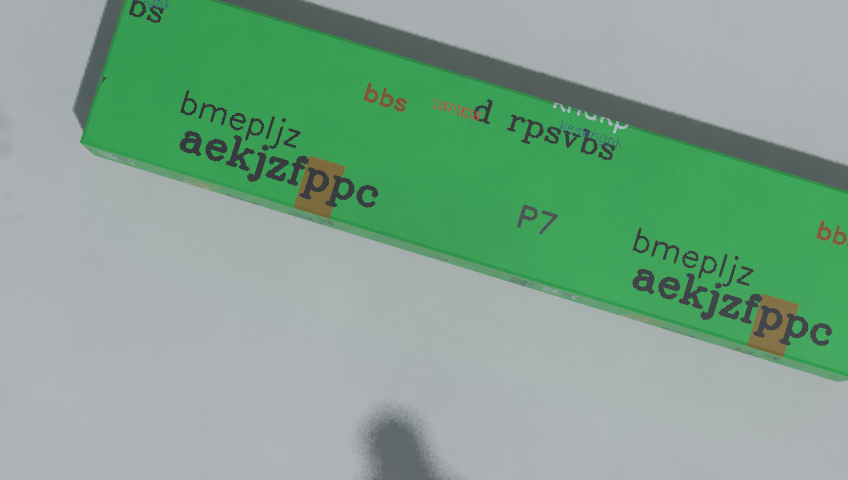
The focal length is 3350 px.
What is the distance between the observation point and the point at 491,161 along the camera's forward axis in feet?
2.835

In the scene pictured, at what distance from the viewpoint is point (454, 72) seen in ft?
2.842

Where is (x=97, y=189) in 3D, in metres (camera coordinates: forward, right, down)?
(0.903, -0.088, -0.014)

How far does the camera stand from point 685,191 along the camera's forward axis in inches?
34.00

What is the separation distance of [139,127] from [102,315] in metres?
0.063

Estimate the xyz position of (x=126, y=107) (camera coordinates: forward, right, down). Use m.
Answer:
(0.865, -0.077, -0.034)

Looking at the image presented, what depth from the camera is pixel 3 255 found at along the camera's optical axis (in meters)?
0.902

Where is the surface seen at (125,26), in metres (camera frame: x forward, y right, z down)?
(0.866, -0.077, -0.055)

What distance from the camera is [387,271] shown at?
90.2 centimetres

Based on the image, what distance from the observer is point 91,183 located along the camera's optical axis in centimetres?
90.3

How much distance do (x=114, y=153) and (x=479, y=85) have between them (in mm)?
96

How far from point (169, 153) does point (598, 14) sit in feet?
0.414

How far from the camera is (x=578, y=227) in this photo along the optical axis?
33.98 inches

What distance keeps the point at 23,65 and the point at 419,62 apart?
0.114 m

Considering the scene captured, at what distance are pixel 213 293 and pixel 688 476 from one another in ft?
0.448

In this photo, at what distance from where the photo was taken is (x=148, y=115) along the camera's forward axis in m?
0.865

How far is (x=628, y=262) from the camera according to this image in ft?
2.829

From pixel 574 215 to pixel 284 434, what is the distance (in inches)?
4.04
